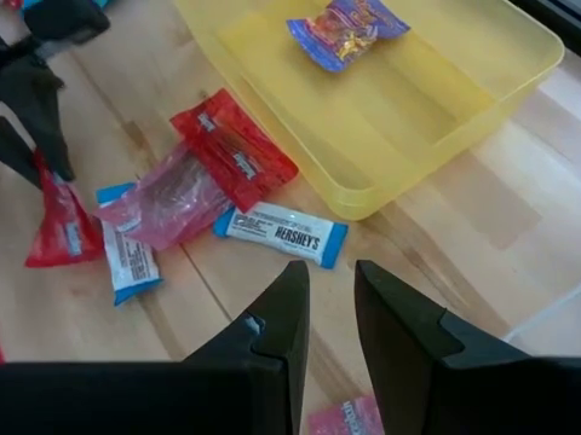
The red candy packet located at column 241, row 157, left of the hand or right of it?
left
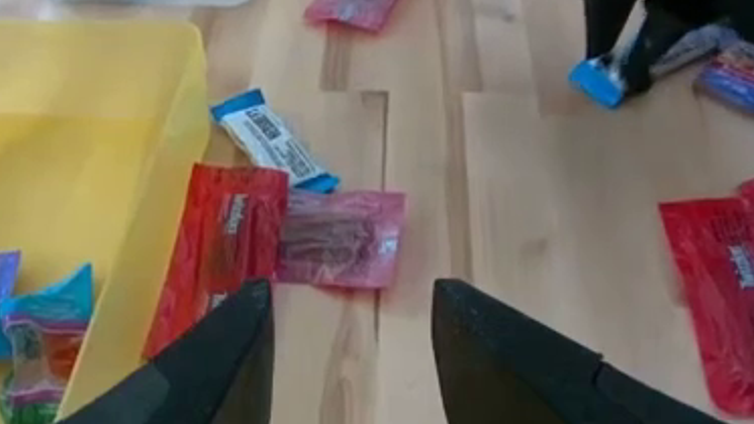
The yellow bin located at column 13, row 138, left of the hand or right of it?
left
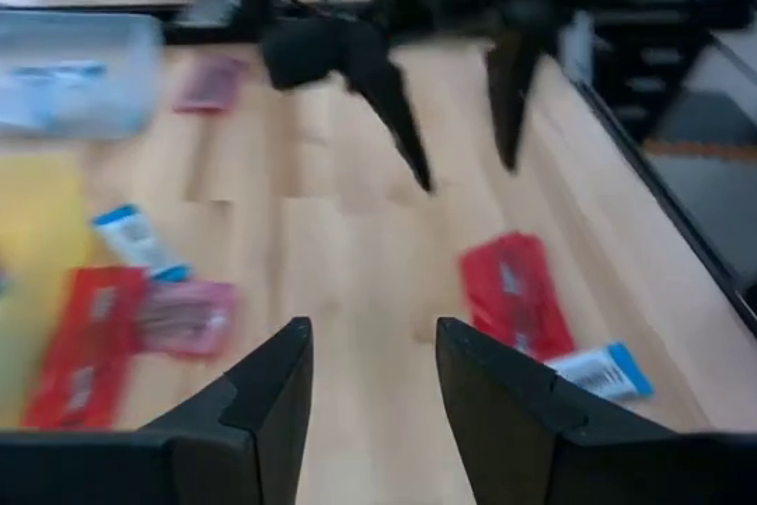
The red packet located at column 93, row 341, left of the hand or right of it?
left
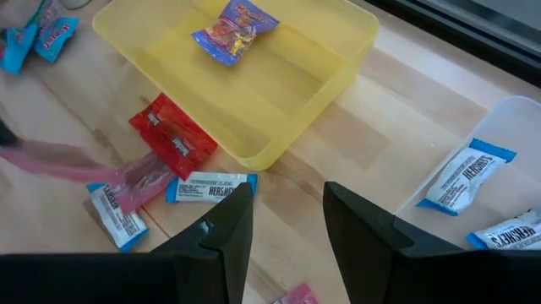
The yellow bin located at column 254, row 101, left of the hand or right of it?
left
